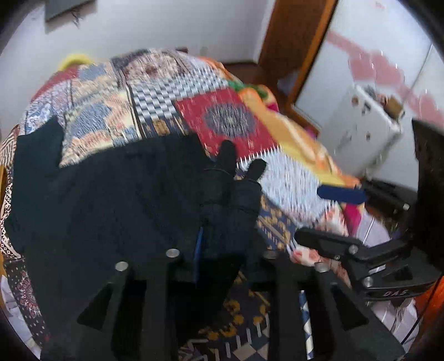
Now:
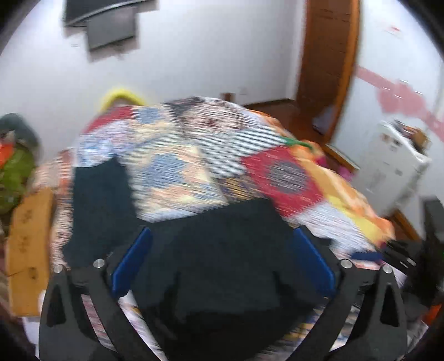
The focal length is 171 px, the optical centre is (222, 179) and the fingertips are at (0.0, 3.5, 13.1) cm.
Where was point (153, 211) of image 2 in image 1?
[65, 160]
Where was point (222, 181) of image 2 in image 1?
[150, 125]
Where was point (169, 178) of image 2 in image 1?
[92, 126]
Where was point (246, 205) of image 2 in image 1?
[159, 139]
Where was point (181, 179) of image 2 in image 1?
[104, 125]
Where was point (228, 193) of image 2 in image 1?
[149, 134]
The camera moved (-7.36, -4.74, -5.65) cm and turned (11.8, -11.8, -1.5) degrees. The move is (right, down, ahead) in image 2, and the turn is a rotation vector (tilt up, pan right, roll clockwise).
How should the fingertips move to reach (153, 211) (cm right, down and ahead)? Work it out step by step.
Same point in image 1: (65, 160)
Lens distortion: too large to triangulate
Depth by eye ≈ 28.6 cm
Right of the camera ≈ -12.5 cm
Down from the camera ≈ 5.8 cm
From the fingertips = (right, down, depth) - fingertips = (-12.5, 5.8, 28.6) - (0.0, 3.5, 13.1) = (-12.5, 2.3, 15.5) cm
Between the fingers? no
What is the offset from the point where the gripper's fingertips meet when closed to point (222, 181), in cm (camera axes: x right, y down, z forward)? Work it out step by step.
Same point in image 1: (150, 125)
Lens distortion: too large to triangulate
Depth by eye ≈ 39.2 cm
Right of the camera ≈ -0.2 cm
Down from the camera ≈ 0.4 cm
From the fingertips = (right, down, depth) - fingertips = (-0.2, 0.4, 39.2) - (0.0, 3.5, 13.1) = (-0.2, -3.1, 26.1) cm
Between the fingers? no
